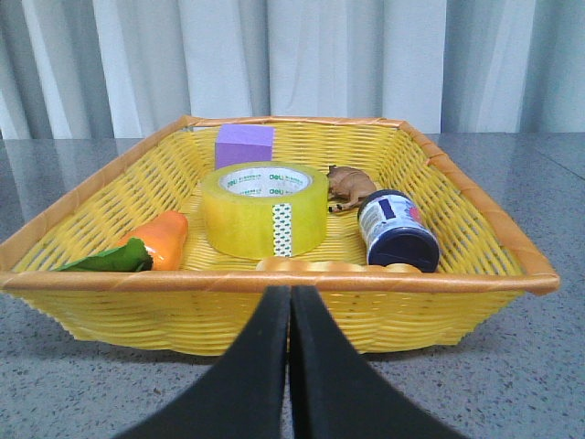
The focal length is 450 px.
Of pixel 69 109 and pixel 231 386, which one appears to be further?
pixel 69 109

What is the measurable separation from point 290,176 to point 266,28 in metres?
0.392

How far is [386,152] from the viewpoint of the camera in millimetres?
557

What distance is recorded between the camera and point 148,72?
0.754 m

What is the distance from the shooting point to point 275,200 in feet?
1.132

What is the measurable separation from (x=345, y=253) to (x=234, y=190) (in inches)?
4.64

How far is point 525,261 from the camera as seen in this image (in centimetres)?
23.2

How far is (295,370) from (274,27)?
67.5 centimetres

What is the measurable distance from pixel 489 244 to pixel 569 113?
0.597 m

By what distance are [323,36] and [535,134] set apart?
14.72 inches

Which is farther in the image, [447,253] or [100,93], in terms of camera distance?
[100,93]

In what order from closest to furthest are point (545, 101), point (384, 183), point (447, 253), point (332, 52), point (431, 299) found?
1. point (431, 299)
2. point (447, 253)
3. point (384, 183)
4. point (332, 52)
5. point (545, 101)

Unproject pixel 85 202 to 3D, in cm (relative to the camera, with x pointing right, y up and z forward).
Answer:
(-14.5, 0.5, 32.1)

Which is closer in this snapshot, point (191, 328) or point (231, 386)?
point (231, 386)

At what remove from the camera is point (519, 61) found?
0.695m

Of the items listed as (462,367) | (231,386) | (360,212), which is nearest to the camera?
(231,386)

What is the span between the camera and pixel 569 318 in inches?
11.86

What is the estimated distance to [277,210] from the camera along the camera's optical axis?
0.341 metres

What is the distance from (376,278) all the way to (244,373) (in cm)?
14.6

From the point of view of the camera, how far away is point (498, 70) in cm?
69.7

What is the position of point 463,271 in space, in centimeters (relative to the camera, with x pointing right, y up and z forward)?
(11.0, -3.9, 28.5)

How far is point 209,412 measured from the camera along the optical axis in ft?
0.202

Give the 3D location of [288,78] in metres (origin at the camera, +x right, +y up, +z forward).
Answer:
(-0.002, 0.209, 0.720)
